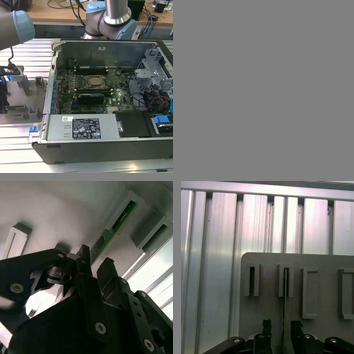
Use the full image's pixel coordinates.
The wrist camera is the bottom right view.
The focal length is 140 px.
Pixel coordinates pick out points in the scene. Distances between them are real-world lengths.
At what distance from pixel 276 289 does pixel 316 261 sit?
0.195ft

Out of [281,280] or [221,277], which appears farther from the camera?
[221,277]

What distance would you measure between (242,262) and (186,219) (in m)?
0.092

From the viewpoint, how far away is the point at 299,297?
0.169 meters

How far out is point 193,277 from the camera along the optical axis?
0.180 m

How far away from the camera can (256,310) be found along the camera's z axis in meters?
0.170

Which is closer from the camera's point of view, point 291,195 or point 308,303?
point 308,303

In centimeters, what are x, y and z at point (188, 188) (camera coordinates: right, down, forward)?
(-10.1, -10.2, 18.5)

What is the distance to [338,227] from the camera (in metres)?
0.185

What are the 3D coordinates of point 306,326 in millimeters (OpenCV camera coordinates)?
(47, 70, 168)

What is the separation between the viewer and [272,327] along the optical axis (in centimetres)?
16.9

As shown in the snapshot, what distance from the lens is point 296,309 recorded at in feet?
0.554

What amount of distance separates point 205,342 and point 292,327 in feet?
0.365

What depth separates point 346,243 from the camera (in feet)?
0.601

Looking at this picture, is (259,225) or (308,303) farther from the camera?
(259,225)

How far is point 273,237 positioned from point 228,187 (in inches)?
3.51

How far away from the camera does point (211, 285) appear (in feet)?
0.588

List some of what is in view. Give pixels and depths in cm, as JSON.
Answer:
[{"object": "slotted post", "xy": [285, 281], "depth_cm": 15.4}]
